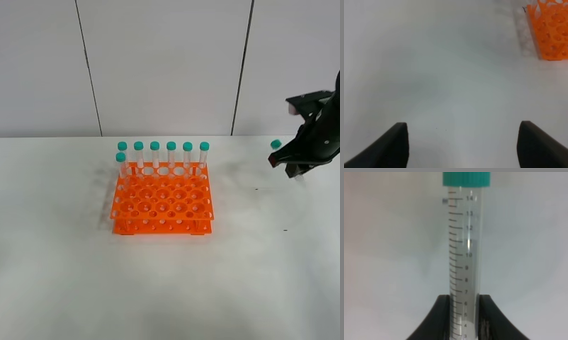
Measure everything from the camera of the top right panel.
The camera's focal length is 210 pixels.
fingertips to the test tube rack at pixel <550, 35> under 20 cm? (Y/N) N
